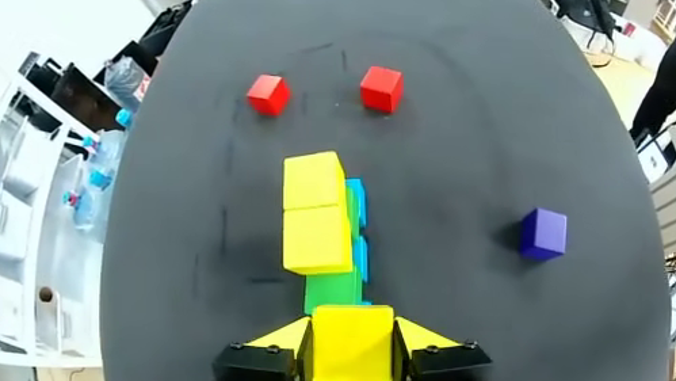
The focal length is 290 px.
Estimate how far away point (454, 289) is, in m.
0.203
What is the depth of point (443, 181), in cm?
23.2
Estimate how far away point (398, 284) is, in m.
0.212
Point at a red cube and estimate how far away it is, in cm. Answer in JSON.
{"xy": [271, 92], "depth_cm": 25.6}
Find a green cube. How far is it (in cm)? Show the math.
Pixel: (331, 288)
Opposite edges: (305, 295), (360, 285)
Size in pixels = √((360 - 305)² + (295 - 285)²) = 56 px
True size ≈ 3.2 cm
Distance = focal length · true size / size in pixels = 290 · 3.2 / 56 = 16.6 cm
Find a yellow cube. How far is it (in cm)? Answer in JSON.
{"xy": [352, 336], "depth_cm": 10.8}
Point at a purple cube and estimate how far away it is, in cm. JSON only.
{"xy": [545, 228], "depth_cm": 17.6}
